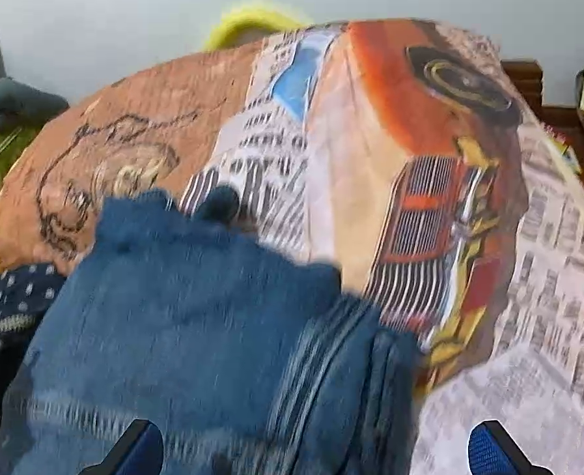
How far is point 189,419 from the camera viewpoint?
0.489ft

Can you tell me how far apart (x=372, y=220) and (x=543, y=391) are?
195 millimetres

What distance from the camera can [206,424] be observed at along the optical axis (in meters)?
0.143

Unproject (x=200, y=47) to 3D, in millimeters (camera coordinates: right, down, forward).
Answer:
(-313, -661, 1249)

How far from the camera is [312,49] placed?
46.7cm

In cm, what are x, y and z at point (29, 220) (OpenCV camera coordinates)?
(-37.4, -4.3, 48.9)

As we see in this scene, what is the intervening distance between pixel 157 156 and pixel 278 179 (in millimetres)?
227

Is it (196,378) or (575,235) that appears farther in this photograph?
(575,235)

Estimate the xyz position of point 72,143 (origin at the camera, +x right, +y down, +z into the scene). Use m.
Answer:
(-0.323, -0.155, 0.527)

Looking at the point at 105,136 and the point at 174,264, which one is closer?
the point at 174,264

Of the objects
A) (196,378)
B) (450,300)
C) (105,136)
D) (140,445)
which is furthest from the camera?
(105,136)

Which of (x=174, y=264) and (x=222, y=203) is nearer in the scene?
(x=174, y=264)

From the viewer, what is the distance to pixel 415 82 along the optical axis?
1.381 feet

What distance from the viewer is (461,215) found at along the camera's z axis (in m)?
0.311

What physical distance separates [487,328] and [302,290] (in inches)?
5.46

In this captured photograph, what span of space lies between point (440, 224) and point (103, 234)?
0.814ft

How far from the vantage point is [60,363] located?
193 millimetres

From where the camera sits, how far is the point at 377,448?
146 millimetres

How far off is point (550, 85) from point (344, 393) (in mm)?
1371

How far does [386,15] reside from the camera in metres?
1.066

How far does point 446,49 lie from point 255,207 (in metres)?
0.345

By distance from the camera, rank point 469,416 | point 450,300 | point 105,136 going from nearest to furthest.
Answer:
point 469,416 < point 450,300 < point 105,136

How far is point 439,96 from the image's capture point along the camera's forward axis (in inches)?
16.07
